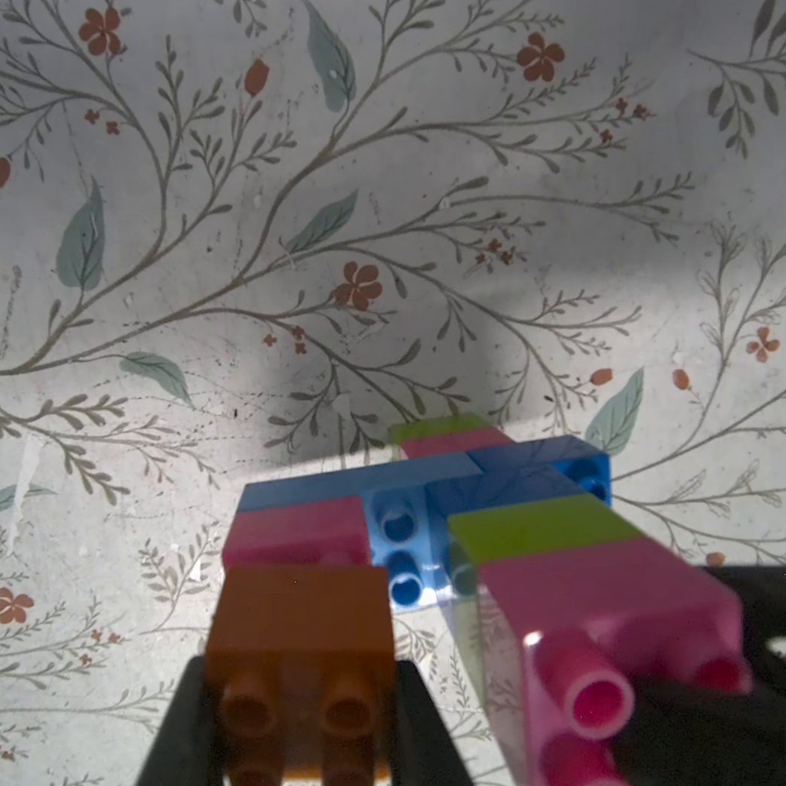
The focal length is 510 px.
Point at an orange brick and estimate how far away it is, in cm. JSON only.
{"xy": [303, 646], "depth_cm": 8.3}
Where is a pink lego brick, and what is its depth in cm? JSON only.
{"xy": [313, 532], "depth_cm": 11.1}
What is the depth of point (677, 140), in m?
0.175
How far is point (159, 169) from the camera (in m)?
0.163
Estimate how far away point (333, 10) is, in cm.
16.0
